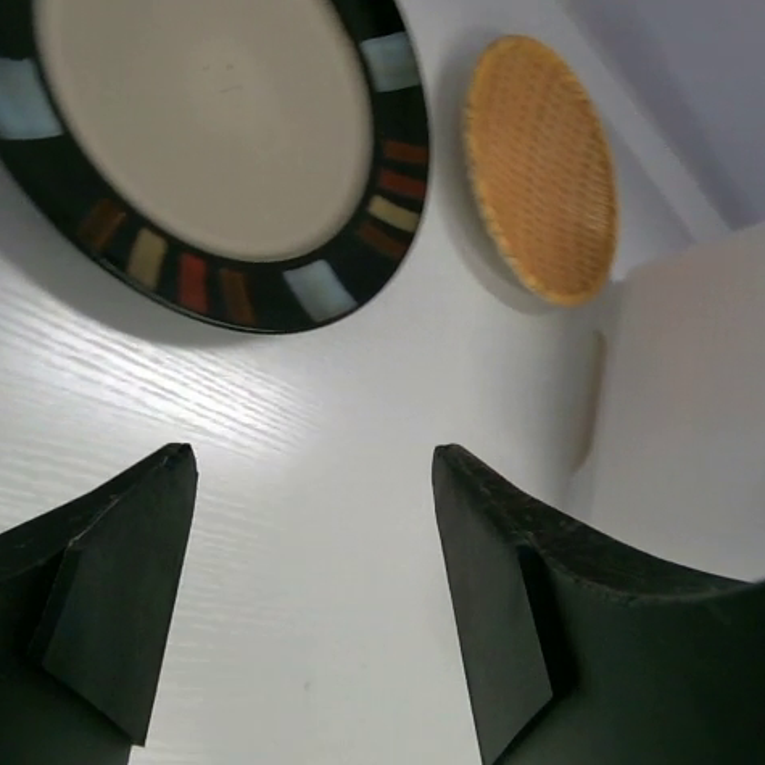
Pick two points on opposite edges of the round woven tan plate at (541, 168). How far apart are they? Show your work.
Actual span: about 17.2 cm
Edges: (508, 38), (575, 304)
Apparent span = sqrt((575 - 508)^2 + (304 - 38)^2) = 274 px
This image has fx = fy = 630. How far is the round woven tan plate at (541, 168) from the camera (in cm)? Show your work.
Depth = focal length * actual span / apparent span = 630 * 17.2 / 274 = 39.5 cm
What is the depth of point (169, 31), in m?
0.250
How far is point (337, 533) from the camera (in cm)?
29.5
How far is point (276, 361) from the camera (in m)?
0.281
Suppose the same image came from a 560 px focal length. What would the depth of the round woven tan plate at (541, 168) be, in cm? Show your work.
Depth = focal length * actual span / apparent span = 560 * 17.2 / 274 = 35.2 cm
